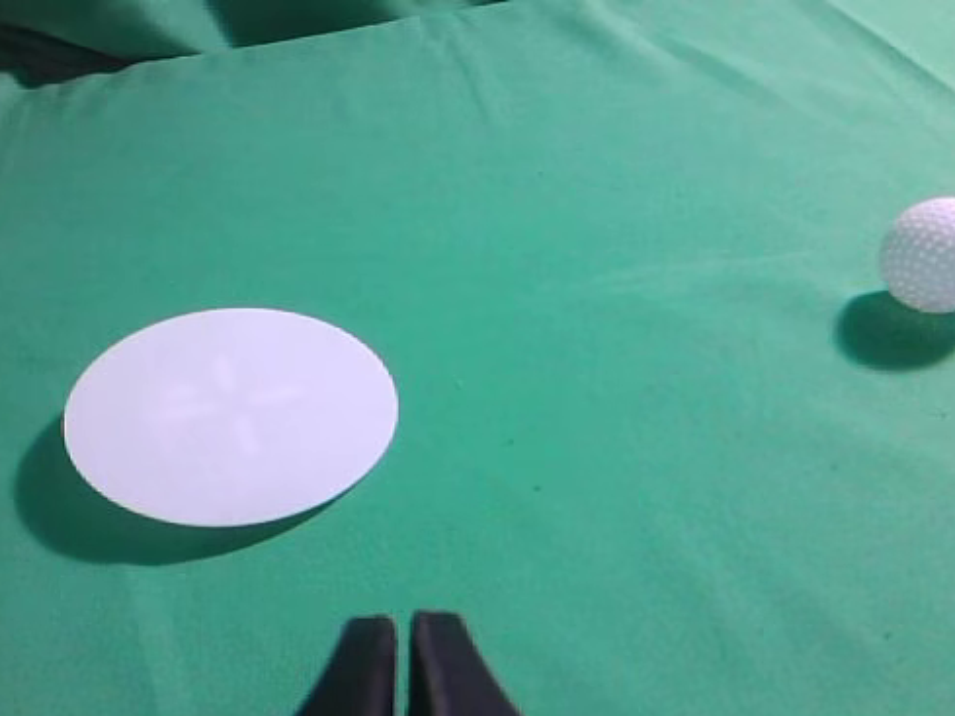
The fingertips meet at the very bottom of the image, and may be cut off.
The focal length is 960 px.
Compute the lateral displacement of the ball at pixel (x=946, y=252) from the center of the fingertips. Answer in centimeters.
18.5 centimeters to the right.
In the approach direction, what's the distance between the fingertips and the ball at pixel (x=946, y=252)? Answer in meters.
Around 0.229 meters to go.
